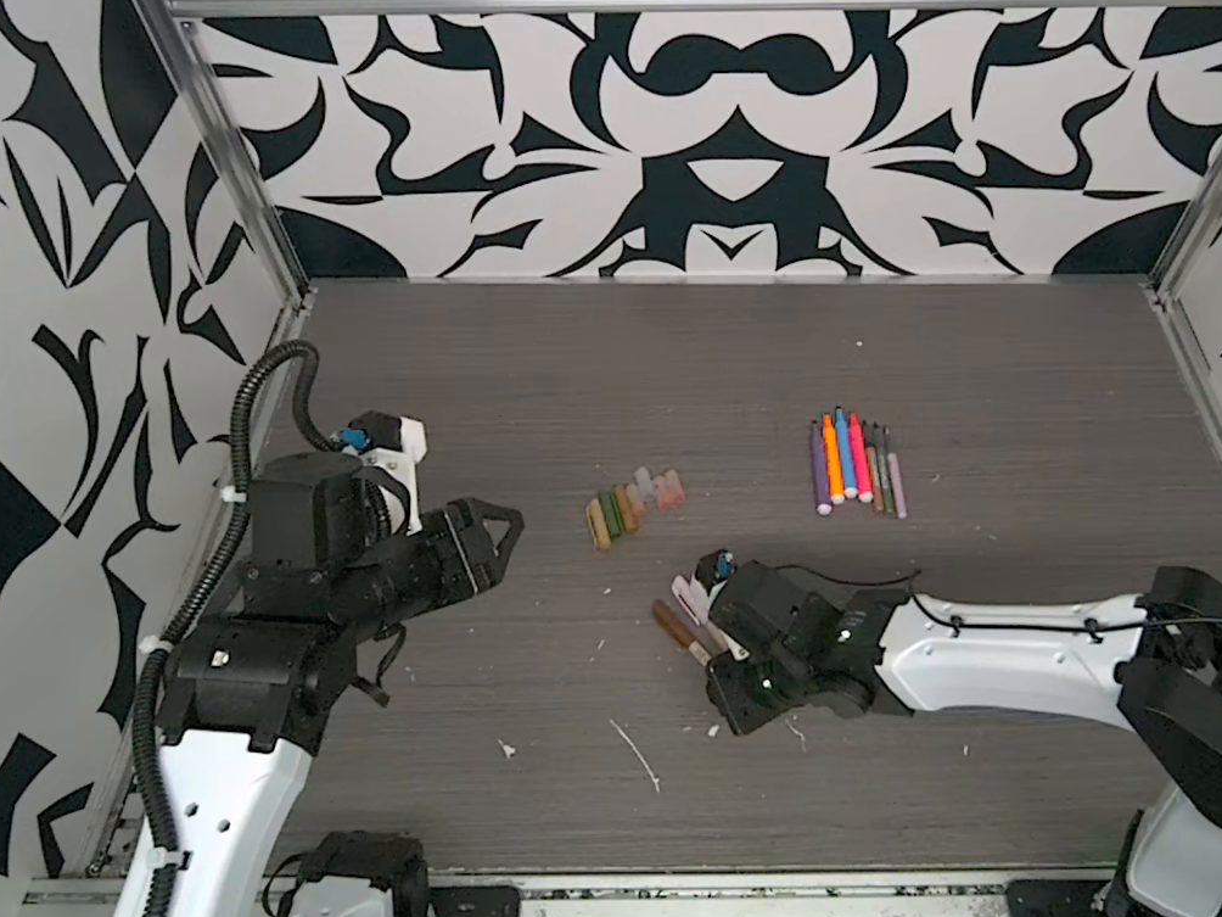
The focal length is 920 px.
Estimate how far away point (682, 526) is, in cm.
100.4
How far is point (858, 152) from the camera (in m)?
1.133
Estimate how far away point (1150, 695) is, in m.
0.459
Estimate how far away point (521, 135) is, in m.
1.110
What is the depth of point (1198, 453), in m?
1.132
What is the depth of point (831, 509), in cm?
101.2
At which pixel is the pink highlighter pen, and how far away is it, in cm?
(863, 491), 101.8 cm
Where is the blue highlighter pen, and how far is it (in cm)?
(850, 490), 101.9 cm
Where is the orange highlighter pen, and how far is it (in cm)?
(833, 485), 102.1 cm
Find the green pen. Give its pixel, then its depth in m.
(883, 440), 1.059 m
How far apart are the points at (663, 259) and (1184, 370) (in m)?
0.692
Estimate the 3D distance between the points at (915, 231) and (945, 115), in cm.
17.5
